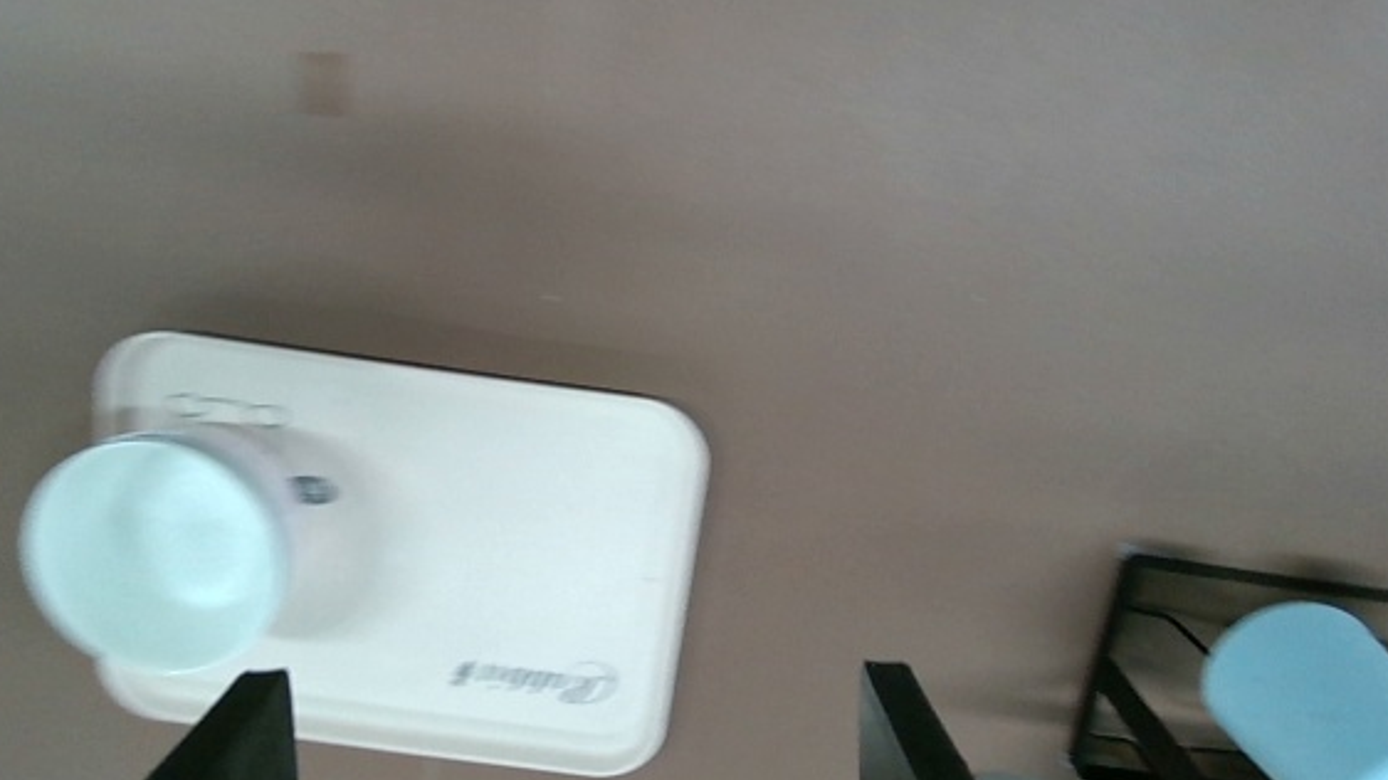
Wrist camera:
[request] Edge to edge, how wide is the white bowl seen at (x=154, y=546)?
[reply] Approximately 12.4 cm.
